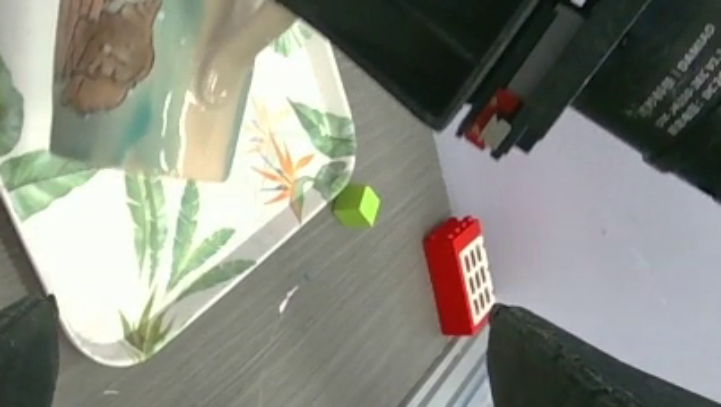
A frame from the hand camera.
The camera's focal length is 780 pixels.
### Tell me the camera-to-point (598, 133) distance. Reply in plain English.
I'd say 73.0 cm.

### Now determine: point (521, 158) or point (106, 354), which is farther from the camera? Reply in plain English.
The more distant is point (521, 158).

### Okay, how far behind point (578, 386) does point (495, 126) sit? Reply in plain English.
My estimate is 13.0 cm.

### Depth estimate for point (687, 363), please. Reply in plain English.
Approximately 77.8 cm.

